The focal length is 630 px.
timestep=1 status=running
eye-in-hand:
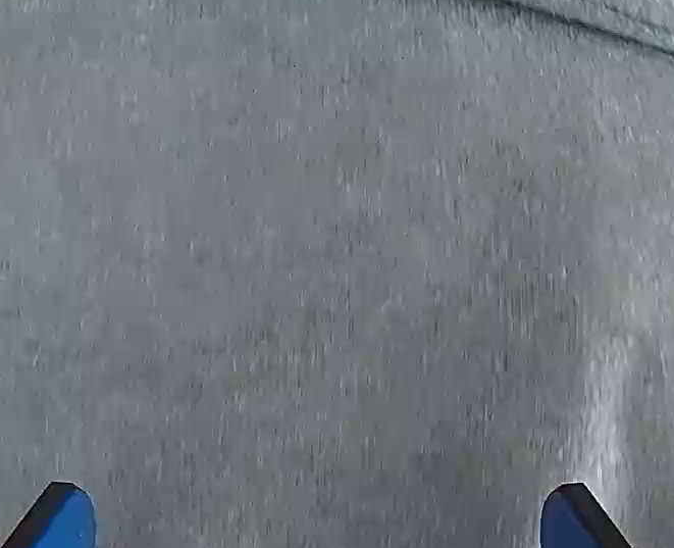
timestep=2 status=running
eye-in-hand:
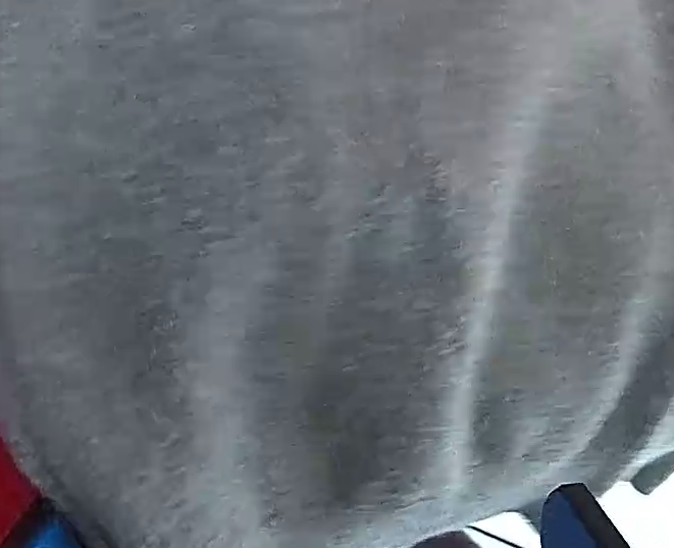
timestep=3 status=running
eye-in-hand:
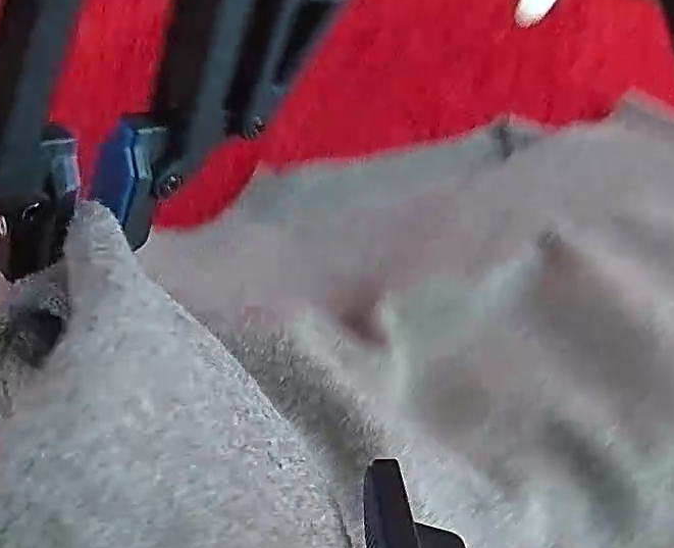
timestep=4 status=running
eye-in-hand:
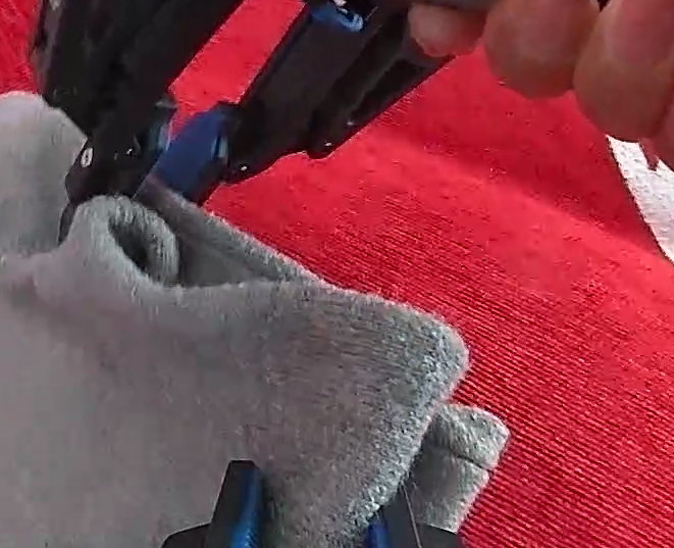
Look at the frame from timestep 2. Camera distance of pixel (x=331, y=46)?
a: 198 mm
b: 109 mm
b: 109 mm

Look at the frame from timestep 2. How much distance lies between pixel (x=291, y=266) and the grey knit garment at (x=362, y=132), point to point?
27 mm

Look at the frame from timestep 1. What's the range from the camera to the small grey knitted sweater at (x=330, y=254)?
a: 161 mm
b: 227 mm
a: 161 mm

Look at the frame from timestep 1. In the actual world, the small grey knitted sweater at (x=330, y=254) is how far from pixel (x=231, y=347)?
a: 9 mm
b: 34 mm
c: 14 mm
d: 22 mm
b: 34 mm

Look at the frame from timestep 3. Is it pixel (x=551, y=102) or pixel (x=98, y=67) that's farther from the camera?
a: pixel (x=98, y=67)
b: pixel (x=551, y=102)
b: pixel (x=551, y=102)

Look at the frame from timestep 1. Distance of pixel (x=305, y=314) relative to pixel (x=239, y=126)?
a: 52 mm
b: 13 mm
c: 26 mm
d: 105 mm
a: 52 mm

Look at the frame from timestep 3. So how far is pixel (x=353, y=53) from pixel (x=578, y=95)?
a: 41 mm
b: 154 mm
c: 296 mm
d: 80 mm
b: 154 mm

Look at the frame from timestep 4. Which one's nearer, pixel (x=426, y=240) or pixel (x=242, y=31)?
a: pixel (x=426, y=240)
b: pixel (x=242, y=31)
a: pixel (x=426, y=240)

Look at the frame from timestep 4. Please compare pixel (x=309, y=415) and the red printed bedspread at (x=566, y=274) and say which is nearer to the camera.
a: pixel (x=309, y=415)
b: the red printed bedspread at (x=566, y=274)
a: pixel (x=309, y=415)

